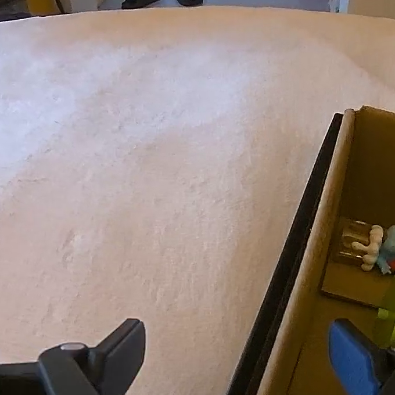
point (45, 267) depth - 29 cm
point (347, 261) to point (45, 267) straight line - 21 cm
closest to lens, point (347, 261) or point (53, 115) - Point (347, 261)
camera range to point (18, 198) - 35 cm
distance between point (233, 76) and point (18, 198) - 27 cm
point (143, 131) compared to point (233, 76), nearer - Point (143, 131)
